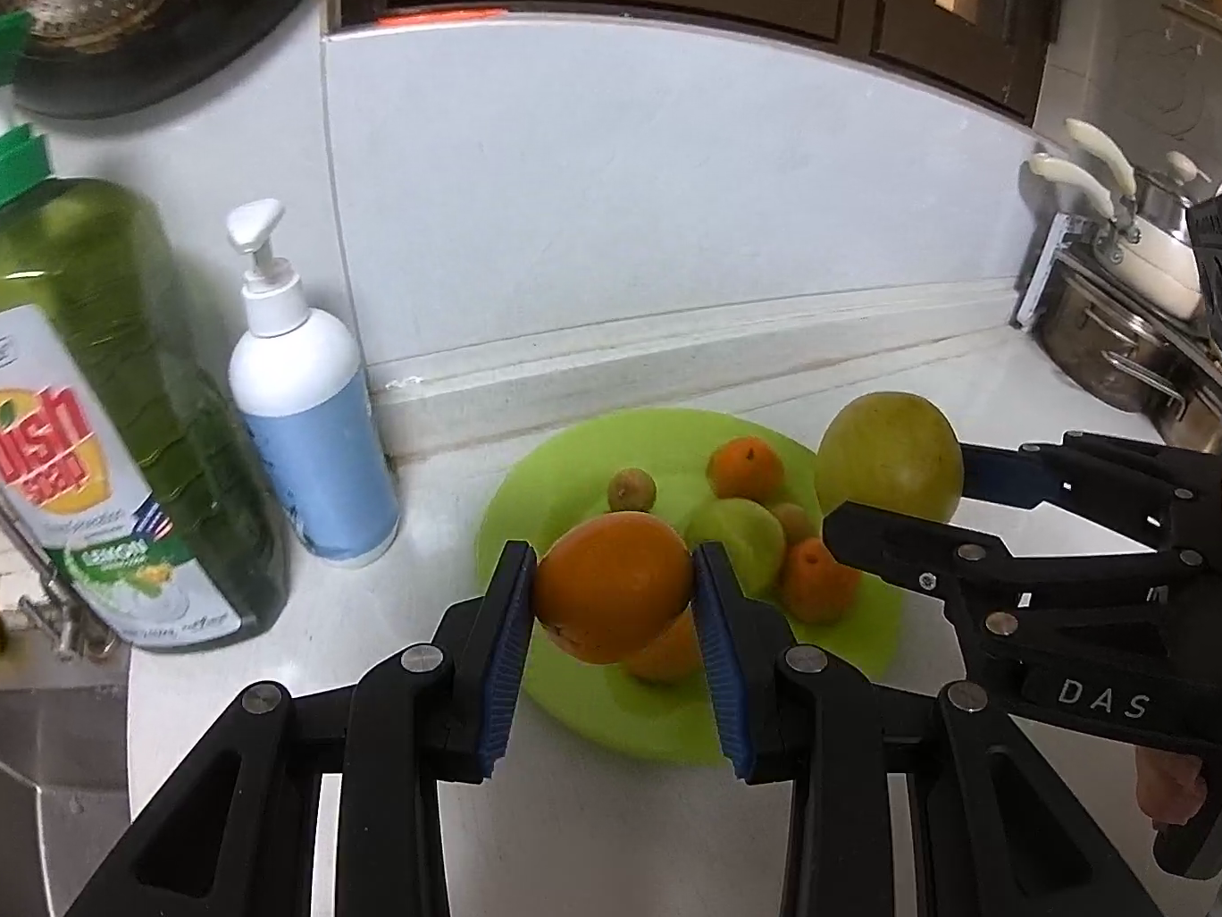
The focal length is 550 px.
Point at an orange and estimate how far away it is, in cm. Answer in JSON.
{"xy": [616, 577], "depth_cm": 10.3}
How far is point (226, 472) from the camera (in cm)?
19.4
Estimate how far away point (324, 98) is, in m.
0.199
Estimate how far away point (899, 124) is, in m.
0.338
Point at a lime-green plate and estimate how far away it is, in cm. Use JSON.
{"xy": [556, 485], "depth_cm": 30.2}
